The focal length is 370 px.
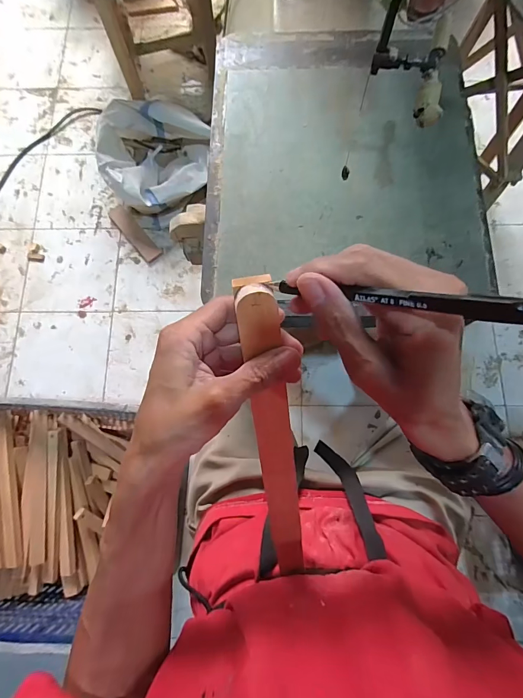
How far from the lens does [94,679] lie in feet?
0.797

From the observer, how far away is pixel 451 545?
0.474 meters

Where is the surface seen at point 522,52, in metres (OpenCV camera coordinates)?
(0.624, -0.707, 0.875)

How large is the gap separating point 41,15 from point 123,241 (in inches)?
44.19

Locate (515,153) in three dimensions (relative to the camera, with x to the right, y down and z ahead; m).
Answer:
(0.587, -0.451, 0.847)

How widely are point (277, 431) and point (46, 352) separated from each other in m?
1.132

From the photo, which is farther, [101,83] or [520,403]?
[101,83]

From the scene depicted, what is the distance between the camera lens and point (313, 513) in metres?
0.445

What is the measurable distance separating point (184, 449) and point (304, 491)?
1.126 ft

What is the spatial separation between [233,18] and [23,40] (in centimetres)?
121.6

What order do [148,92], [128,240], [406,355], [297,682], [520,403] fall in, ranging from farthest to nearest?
[148,92], [128,240], [520,403], [297,682], [406,355]

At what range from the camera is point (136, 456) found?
8.52 inches

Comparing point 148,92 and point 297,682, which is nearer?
point 297,682

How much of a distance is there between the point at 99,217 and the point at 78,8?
101.3 cm

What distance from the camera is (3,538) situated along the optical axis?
2.414ft

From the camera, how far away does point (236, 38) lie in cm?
57.2

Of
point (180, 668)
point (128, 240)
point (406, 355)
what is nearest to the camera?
point (406, 355)

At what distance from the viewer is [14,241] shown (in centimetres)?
126.0

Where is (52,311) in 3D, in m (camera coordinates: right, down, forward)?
(-0.681, -0.123, 1.194)

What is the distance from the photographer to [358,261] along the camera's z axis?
175 millimetres

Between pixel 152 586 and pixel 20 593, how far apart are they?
740 millimetres

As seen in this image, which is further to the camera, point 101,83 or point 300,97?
point 101,83

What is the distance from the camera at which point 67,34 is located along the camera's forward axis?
4.776 feet
